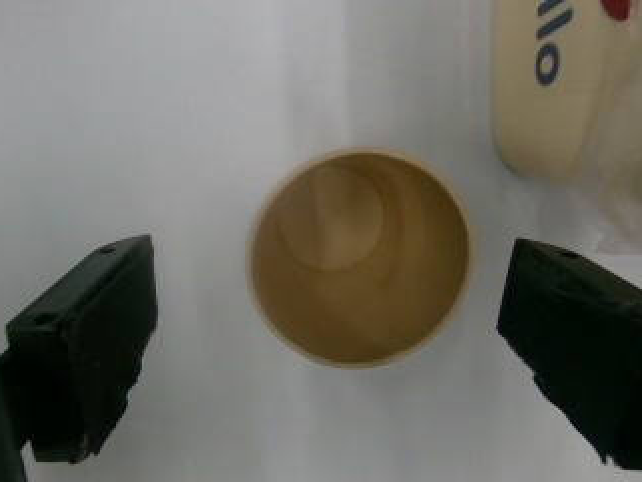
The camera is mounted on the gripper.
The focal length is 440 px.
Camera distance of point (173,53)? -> 194 mm
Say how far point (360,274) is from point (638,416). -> 148 mm
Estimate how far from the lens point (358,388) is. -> 244 mm
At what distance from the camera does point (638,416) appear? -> 68 mm
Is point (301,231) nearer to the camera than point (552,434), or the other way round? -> point (301,231)
